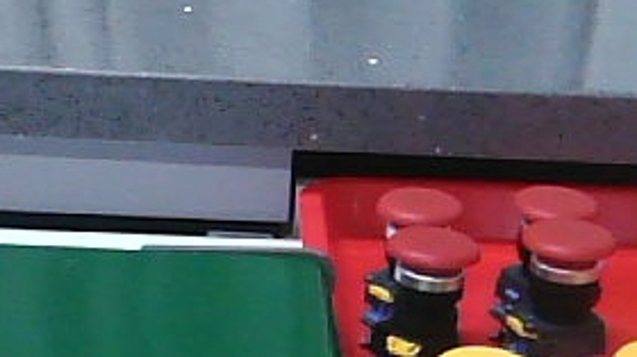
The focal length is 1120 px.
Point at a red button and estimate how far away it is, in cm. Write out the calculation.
Position in the image: (431, 248)
Edge pixels: (387, 245), (477, 255)
Size in pixels = sqrt((477 - 387)^2 + (255 - 245)^2) = 91 px
True size: about 3.6 cm
Depth = focal length * true size / size in pixels = 1120 * 3.6 / 91 = 44.3 cm
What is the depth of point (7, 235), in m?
0.637
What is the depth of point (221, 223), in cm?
65.6
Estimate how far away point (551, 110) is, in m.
0.600
